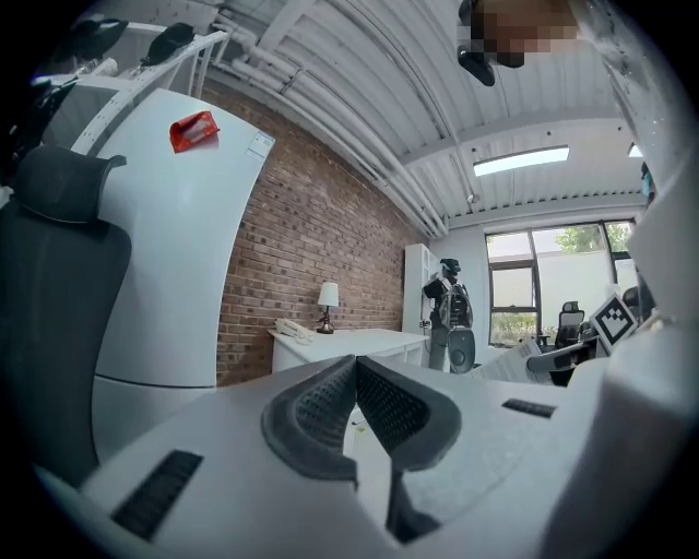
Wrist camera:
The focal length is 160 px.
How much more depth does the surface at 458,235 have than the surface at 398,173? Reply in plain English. Approximately 1.12 metres.
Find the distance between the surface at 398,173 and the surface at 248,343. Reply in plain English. ~2.29 metres
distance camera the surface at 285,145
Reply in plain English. It's roughly 1.10 metres from the lens.
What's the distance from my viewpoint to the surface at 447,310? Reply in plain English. 1.46 metres from the camera.
